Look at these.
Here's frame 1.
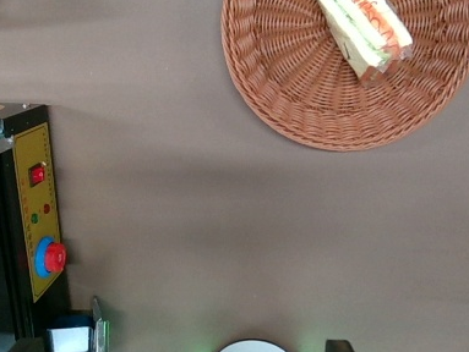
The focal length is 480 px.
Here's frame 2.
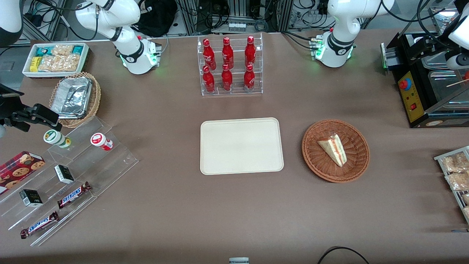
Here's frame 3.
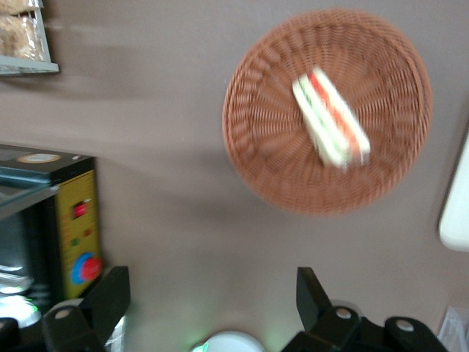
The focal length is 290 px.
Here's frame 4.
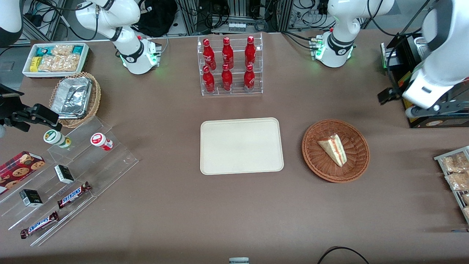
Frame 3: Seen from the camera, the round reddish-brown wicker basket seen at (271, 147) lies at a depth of 47.4 cm.
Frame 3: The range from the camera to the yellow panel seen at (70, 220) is 48.2 cm.
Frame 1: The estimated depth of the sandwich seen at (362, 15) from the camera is 50.2 cm.
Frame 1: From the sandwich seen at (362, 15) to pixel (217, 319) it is 48.8 cm.
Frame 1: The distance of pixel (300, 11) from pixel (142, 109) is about 24.1 cm.
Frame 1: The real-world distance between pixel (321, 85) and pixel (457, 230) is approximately 28.2 cm.
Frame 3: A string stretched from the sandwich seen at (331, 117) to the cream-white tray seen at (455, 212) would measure 30.1 cm.
